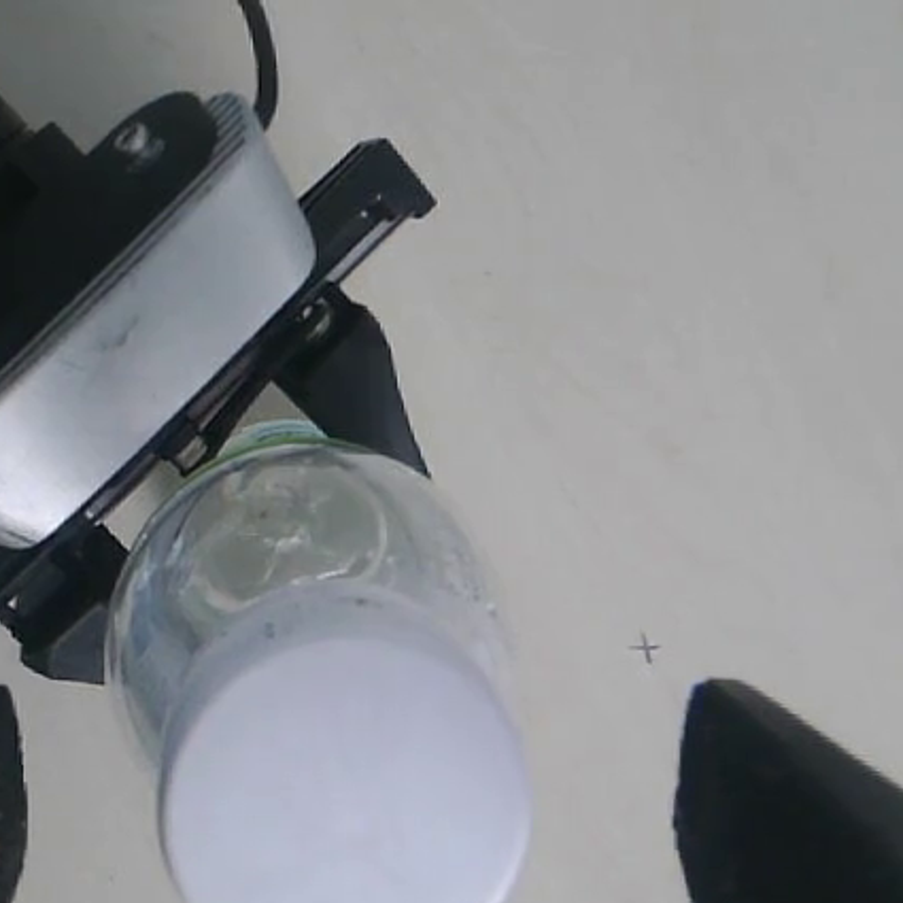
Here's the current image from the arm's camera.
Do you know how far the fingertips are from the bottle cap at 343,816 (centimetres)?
0.9
